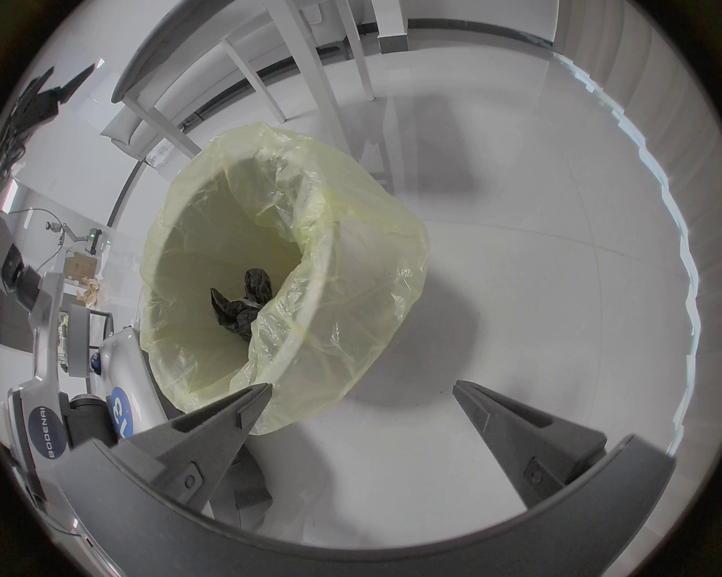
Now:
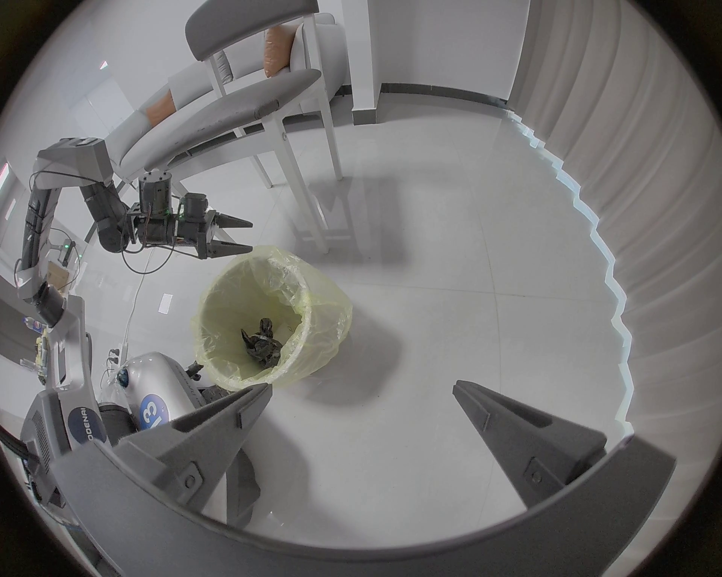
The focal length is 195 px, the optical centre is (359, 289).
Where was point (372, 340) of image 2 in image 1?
[435, 305]
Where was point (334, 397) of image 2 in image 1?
[373, 391]
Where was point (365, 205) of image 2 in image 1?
[409, 123]
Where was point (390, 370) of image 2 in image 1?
[462, 354]
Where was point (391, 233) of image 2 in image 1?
[450, 153]
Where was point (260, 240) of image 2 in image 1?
hidden
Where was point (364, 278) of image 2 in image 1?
[418, 211]
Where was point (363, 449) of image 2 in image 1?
[412, 464]
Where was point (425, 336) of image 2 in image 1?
[514, 300]
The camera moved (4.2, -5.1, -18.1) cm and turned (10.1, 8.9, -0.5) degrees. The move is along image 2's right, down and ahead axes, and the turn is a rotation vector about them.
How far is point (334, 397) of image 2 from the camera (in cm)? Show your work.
Match in image 1: (373, 391)
Lens distortion: too large to triangulate
Estimated depth ~ 44.5 cm
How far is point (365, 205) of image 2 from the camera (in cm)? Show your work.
Match in image 1: (409, 123)
Lens distortion: too large to triangulate
Estimated depth ~ 66.9 cm
